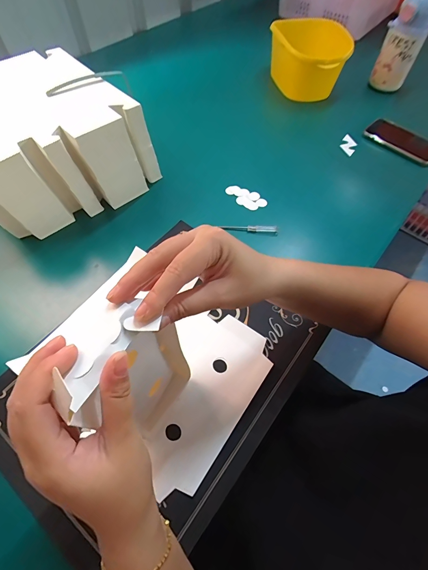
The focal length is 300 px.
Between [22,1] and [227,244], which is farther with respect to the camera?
[22,1]

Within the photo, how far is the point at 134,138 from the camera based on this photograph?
48.1 centimetres

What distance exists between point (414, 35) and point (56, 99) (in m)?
0.743

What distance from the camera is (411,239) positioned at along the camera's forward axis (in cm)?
139.1

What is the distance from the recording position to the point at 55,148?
40.3cm

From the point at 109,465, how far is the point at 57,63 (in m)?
0.611

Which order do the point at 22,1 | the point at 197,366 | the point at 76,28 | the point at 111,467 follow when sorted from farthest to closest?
the point at 76,28 > the point at 22,1 > the point at 197,366 > the point at 111,467

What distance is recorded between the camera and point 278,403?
0.373 m

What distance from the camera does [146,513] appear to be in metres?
0.210

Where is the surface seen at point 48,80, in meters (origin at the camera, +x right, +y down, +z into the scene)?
(-0.262, -0.322, 0.470)

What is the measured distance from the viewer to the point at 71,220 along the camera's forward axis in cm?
51.4

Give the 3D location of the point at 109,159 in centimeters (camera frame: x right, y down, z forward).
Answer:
(-16.2, -19.5, 46.4)

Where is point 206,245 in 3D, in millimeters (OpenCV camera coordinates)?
(-6, -30, 227)

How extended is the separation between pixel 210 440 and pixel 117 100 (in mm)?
487

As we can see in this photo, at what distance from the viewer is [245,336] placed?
40.9 centimetres

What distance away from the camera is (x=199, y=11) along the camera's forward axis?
3.533 ft

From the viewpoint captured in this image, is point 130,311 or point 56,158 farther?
point 56,158

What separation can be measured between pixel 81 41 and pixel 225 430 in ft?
3.400

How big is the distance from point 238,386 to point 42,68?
0.593 m

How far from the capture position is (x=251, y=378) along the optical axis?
0.386 meters

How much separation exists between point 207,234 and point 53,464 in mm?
179

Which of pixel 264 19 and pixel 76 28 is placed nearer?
pixel 76 28

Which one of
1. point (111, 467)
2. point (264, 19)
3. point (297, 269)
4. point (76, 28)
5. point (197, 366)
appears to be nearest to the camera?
point (111, 467)
